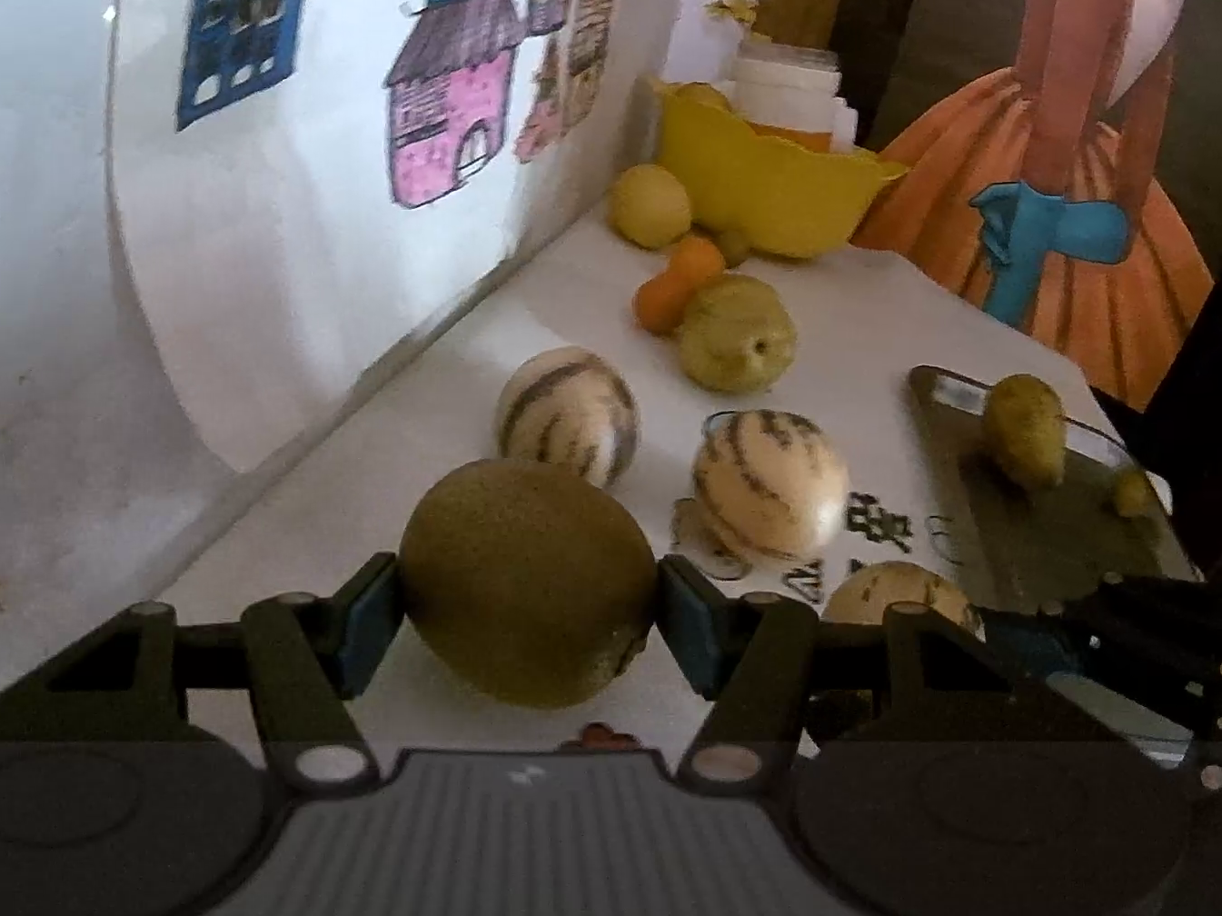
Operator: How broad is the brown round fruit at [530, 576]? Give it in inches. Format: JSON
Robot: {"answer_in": 2.3}
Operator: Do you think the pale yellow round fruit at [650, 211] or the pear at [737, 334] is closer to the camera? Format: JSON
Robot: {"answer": "pear"}
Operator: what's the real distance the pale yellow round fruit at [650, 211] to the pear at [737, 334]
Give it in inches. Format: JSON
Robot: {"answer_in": 6.7}
